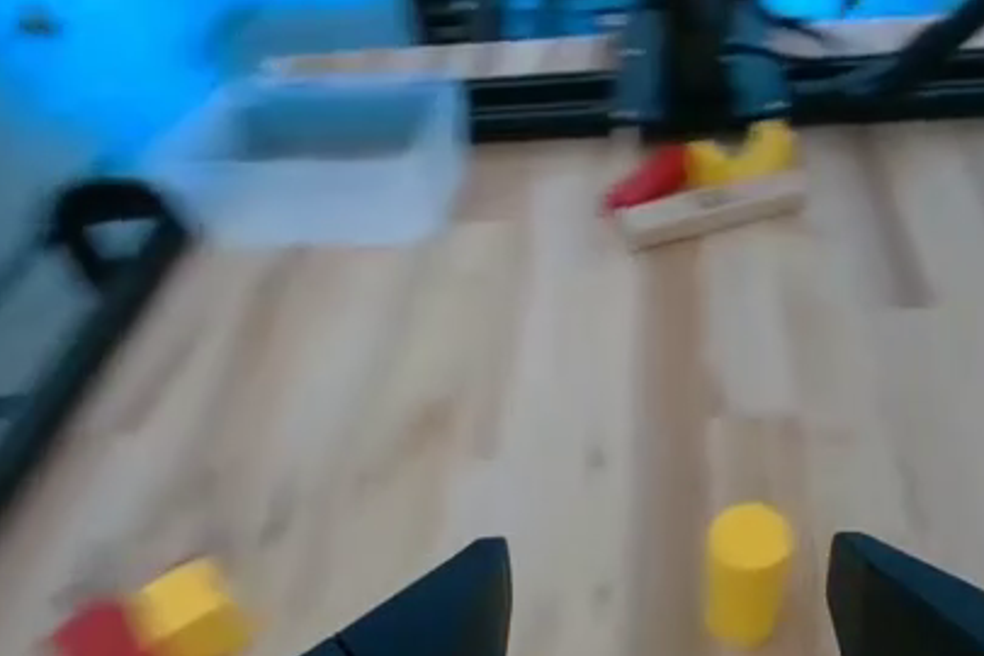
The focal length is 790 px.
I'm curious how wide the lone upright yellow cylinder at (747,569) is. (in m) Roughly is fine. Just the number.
0.03

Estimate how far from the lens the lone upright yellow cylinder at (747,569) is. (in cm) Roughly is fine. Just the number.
28

